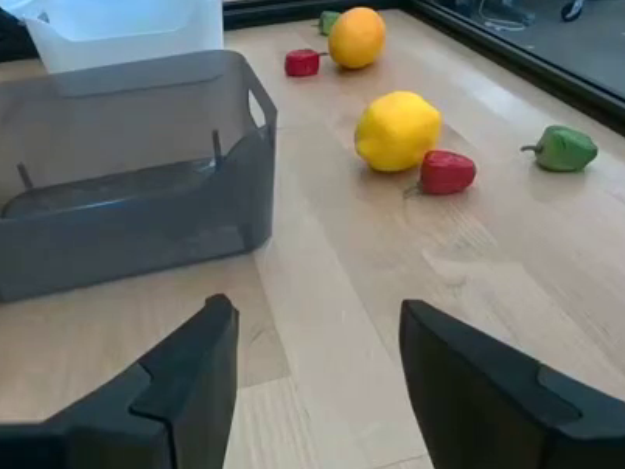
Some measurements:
What move in the plane normal to the approach direction makes the tool tip face the yellow lemon at column 397, row 128 head-on? A rough figure will do. Answer: Right: 0.07 m, up: 0.00 m.
Along the line the hand is pointing, how far ahead of the fingertips does the yellow lemon at column 397, row 128 lie? A rough figure will do. Answer: 0.24 m.
